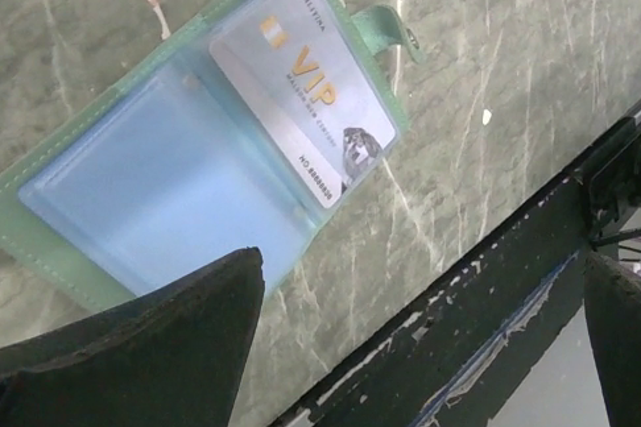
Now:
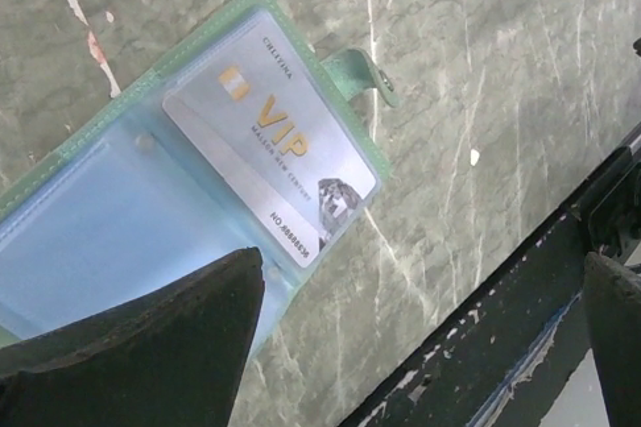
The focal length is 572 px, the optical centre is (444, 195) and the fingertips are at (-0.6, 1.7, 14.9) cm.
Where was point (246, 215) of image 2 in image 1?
[278, 156]
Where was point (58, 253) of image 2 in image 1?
[116, 179]
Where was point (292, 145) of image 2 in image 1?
[321, 94]
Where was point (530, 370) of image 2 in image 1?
[525, 322]
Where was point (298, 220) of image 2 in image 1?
[324, 164]
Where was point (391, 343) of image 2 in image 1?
[399, 285]
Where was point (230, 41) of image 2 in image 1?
out of view
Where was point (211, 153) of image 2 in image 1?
[250, 97]
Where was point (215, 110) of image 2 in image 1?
[255, 56]
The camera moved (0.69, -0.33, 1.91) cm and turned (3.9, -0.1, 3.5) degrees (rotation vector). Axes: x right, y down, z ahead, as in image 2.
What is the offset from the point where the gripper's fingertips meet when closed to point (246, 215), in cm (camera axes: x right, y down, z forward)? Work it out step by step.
In image 1: (278, 156)
Lens distortion: small
Corrected for the turn = (278, 156) rotated by (-3.9, 0.1, -3.5) degrees = (278, 205)
Parallax in x = 278 - 246 = 32 px
Pixels from centre = 278 - 444 = -166 px
Depth = (focal length × move right - pixels from centre × move ahead) / parallax = (572 × 0.69 - (-166) × 1.91) / 32 = (394.68 - (-317.06)) / 32 = 711.74 / 32 = 22.2 cm
Right of the camera = (x - centre x) × depth / focal length = (246 - 444) × 22.2 / 572 = -7.7 cm
Down from the camera = (y - centre y) × depth / focal length = (215 - 195) × 22.2 / 572 = 0.8 cm
From the fingertips = (right, down, depth) - fingertips = (-7.7, 0.8, 22.2) - (-0.6, 1.7, 14.9) = (-7.1, -0.9, 7.3) cm
Between the fingers? no
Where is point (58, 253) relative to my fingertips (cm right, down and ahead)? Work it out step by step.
In image 1: (116, 179)
Lens distortion: small
Corrected for the turn = (116, 179) rotated by (-3.9, 0.1, -3.5) degrees = (118, 238)
Parallax in x = 118 - 58 = 60 px
Pixels from centre = 118 - 444 = -326 px
Depth = (focal length × move right - pixels from centre × move ahead) / parallax = (572 × 0.69 - (-326) × 1.91) / 60 = (394.68 - (-622.66)) / 60 = 1017.34 / 60 = 17.0 cm
Right of the camera = (x - centre x) × depth / focal length = (58 - 444) × 17.0 / 572 = -11.5 cm
Down from the camera = (y - centre y) × depth / focal length = (253 - 195) × 17.0 / 572 = 1.7 cm
From the fingertips = (right, down, depth) - fingertips = (-11.5, 1.7, 17.0) - (-0.6, 1.7, 14.9) = (-10.9, 0.0, 2.1) cm
Between the fingers? no
